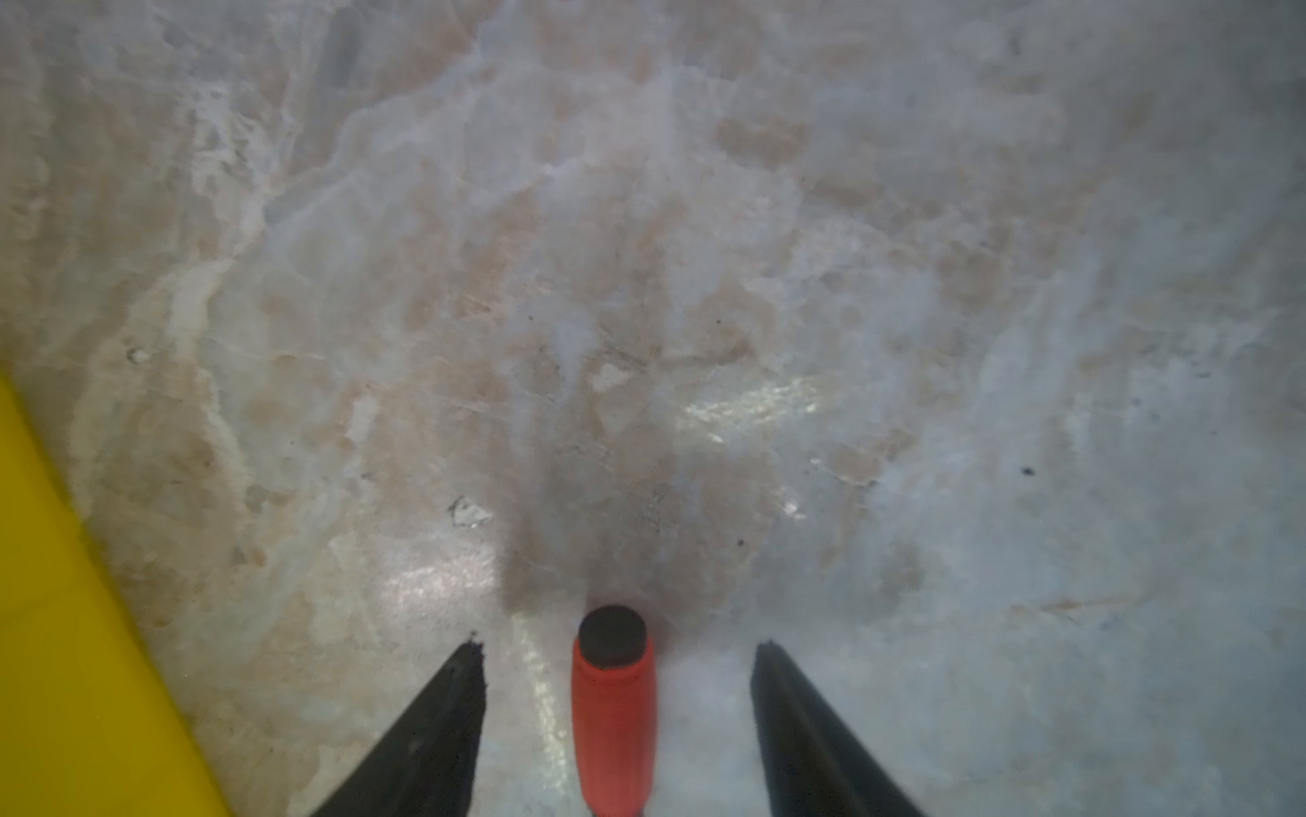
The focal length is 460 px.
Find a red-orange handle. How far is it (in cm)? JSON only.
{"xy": [613, 715], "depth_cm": 9.5}
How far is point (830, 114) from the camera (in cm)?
8.4
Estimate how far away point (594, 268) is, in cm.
9.1
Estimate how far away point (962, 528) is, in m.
0.10
